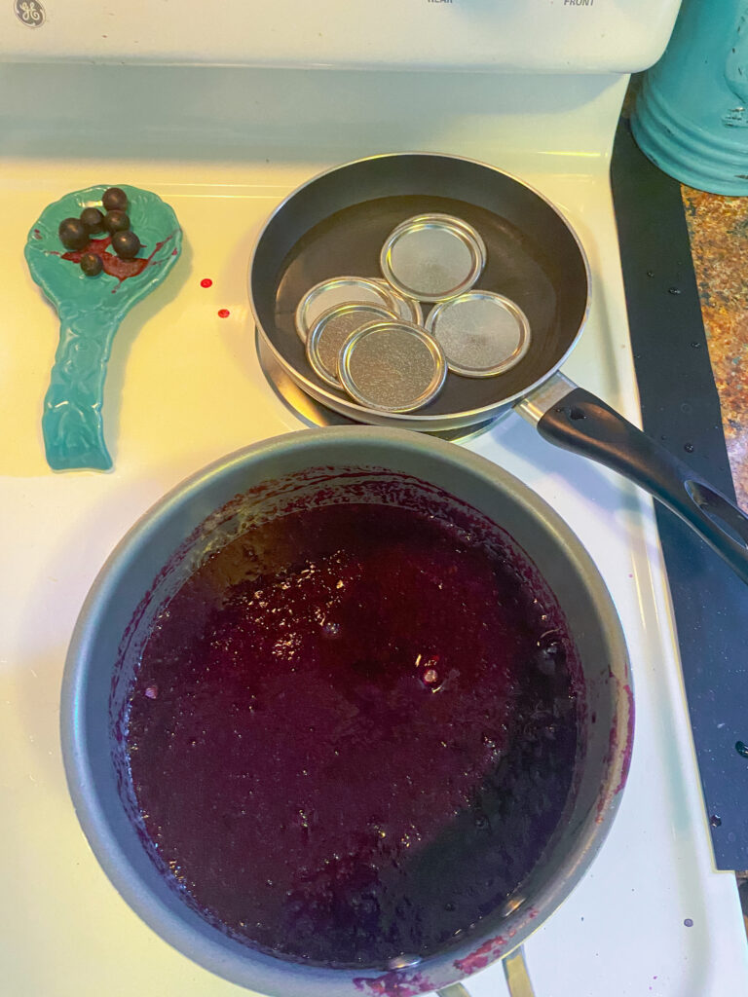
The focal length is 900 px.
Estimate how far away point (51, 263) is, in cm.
58.5
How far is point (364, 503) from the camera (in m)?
0.53
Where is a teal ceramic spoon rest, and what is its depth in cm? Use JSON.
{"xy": [92, 314], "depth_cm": 57.1}
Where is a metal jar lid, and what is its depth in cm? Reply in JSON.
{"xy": [480, 333], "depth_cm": 58.6}
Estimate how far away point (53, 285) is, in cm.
58.0
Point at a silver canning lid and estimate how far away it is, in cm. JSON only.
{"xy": [392, 366], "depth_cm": 56.7}
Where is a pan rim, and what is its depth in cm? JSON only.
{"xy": [412, 417], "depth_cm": 52.2}
